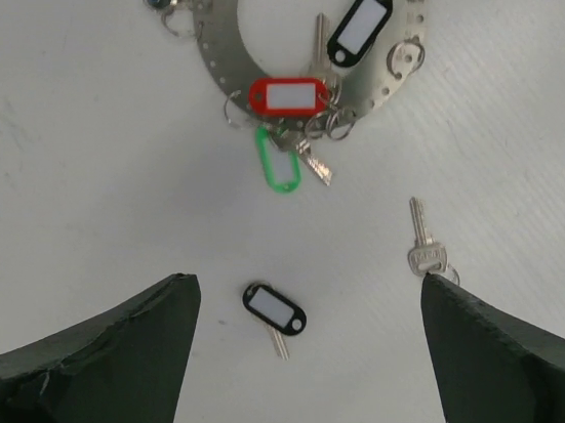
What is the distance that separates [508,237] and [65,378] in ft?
0.88

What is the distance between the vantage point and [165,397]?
119 mm

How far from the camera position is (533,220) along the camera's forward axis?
0.27 m

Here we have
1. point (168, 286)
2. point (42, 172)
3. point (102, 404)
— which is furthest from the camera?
point (42, 172)

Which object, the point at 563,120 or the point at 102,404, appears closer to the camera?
the point at 102,404

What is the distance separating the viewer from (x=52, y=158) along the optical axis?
0.32 m

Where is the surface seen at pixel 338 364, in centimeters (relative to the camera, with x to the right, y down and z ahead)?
(4.1, 11.1, 31.7)

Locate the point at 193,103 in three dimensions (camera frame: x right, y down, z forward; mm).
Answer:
(-56, -68, 289)

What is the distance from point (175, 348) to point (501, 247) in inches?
8.93

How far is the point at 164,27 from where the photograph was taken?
0.28m

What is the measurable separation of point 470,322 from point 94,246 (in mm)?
291

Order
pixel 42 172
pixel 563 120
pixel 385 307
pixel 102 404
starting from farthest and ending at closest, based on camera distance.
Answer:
pixel 42 172, pixel 385 307, pixel 563 120, pixel 102 404

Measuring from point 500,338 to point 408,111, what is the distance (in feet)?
0.66

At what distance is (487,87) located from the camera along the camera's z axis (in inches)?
10.02

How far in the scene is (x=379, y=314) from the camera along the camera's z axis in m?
0.30

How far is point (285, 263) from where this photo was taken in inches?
12.00

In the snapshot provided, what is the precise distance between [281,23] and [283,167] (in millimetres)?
86

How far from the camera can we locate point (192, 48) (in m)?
0.28

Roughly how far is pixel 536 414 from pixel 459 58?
0.756 ft

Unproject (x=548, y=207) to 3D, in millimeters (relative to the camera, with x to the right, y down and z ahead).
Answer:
(165, -3, 264)

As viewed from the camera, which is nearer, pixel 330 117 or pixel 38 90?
pixel 330 117

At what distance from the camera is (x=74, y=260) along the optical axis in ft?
1.10
